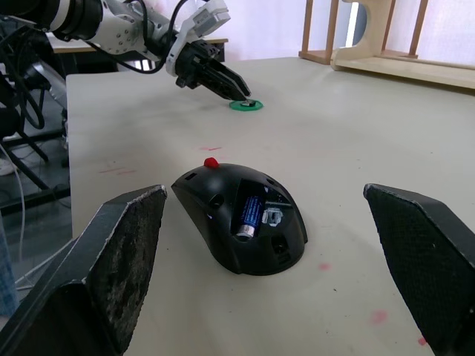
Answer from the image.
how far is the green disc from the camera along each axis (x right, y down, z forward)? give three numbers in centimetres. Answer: (-0.3, -9.6, 42.0)
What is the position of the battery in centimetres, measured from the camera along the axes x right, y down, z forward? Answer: (0.8, 2.6, 17.2)
